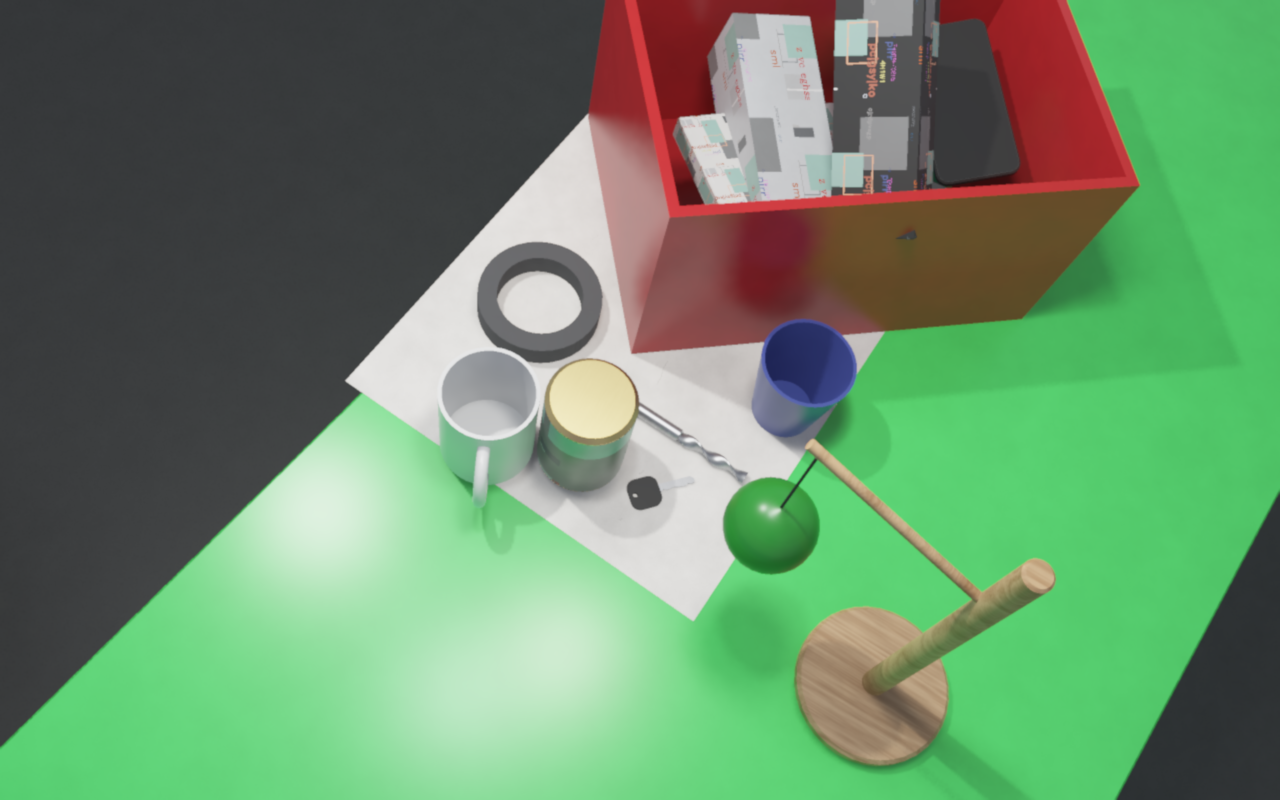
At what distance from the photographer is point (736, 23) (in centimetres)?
100.0

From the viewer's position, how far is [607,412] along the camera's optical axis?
0.911 meters

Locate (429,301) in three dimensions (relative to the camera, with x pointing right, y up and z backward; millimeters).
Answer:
(-187, 87, -1054)

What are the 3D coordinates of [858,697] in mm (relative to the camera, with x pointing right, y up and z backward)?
(173, -236, -943)

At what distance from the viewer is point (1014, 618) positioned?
100.4 centimetres

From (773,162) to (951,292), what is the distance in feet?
0.688

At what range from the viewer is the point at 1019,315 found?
3.682 feet

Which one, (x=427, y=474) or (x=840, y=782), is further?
(x=427, y=474)

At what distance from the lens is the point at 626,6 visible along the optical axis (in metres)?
0.939

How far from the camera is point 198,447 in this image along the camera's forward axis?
193.1cm

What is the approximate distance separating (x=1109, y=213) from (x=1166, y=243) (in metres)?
0.270

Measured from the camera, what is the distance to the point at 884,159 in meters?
0.936

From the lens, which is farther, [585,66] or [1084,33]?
[585,66]

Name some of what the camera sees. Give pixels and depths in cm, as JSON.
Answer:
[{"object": "can", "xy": [586, 423], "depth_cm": 90.5}]

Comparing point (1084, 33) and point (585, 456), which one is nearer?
point (585, 456)

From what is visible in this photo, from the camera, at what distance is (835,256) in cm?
95.7

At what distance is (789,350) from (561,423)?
232 mm

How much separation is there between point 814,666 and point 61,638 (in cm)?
131.1
